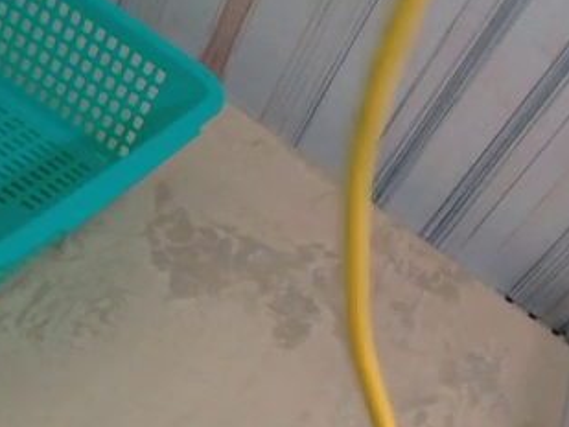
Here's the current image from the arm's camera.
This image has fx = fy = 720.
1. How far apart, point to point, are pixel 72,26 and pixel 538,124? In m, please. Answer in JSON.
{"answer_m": 0.413}
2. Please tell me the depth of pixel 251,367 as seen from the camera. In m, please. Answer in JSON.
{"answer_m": 0.504}
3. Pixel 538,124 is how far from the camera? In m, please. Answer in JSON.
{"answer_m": 0.666}
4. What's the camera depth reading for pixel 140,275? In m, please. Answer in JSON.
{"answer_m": 0.521}
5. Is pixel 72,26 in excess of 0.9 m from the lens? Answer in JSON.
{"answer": false}
